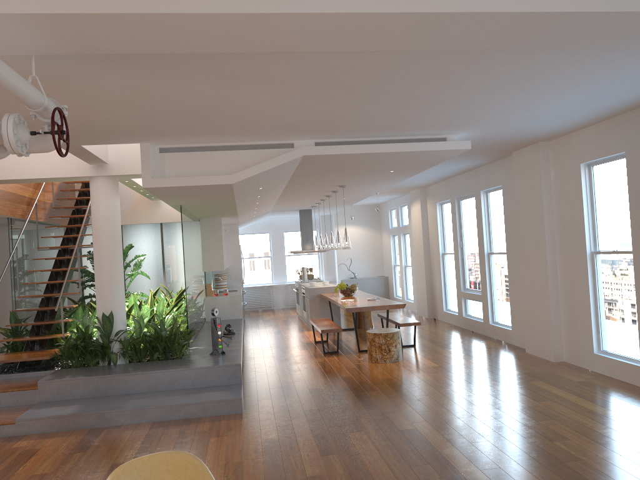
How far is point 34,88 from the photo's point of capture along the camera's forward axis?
2.78 metres

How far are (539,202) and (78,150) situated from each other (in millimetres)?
5349

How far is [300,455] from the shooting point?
13.8 feet

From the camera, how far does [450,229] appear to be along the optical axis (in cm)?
1055

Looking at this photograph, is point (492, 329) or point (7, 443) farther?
point (492, 329)

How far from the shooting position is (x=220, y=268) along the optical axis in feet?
33.8

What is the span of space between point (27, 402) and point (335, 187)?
5.15 metres

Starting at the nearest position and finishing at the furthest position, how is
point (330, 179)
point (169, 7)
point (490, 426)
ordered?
1. point (169, 7)
2. point (490, 426)
3. point (330, 179)

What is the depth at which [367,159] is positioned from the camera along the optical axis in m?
6.21

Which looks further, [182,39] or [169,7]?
[182,39]

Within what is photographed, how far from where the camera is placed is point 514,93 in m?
4.46

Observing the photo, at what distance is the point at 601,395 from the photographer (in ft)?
17.3

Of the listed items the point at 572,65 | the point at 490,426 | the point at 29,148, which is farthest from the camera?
the point at 490,426

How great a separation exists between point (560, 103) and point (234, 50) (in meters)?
3.25

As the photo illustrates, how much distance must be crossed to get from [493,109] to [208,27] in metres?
3.13

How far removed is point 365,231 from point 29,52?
42.2 ft

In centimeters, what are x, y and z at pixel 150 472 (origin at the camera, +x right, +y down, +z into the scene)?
(-69, 95, 226)

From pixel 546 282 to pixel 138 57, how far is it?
5540 millimetres

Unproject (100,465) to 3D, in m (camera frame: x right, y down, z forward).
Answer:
(-1.69, 1.73, 4.26)

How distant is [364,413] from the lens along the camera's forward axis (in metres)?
5.17

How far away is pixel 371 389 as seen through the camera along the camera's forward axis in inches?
238

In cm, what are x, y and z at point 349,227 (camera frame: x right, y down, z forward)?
(80, -34, 1526)

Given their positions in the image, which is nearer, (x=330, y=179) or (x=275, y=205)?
(x=330, y=179)
